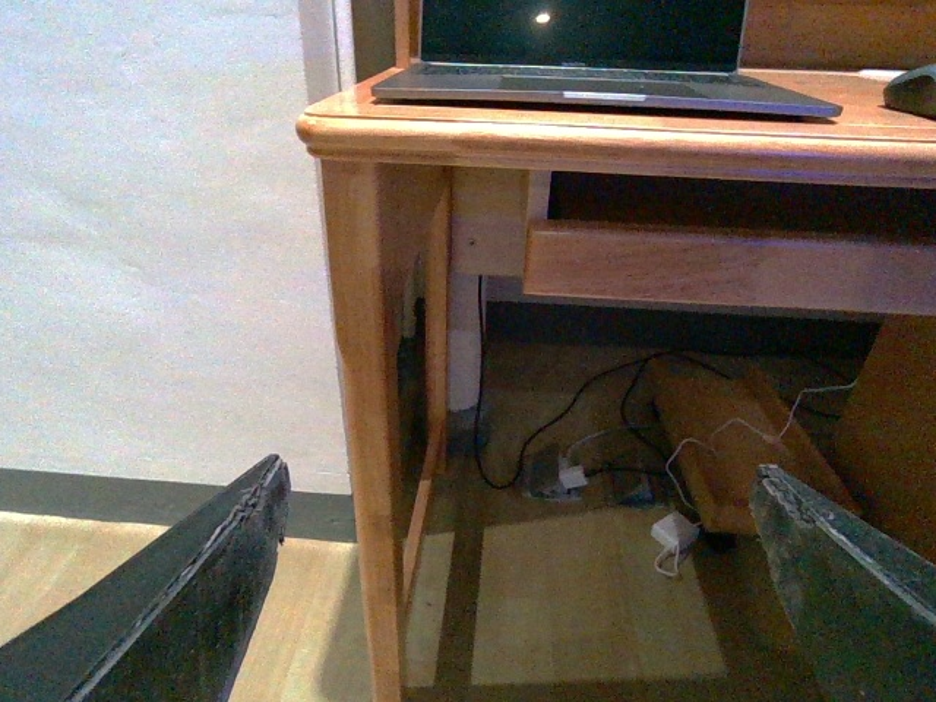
Suppose you drive the end effector forward by 60 cm. Would you still come up short of the wooden pull-out rail seen at (x=717, y=263)?
Answer:
no
Relative to the gripper, how far over to the left or right is the wooden pull-out rail seen at (x=717, y=263)? Use a full sentence.
Answer:
For the fingers to line up with the wooden pull-out rail seen at (x=717, y=263), the hand should shift 14.5 cm to the right.
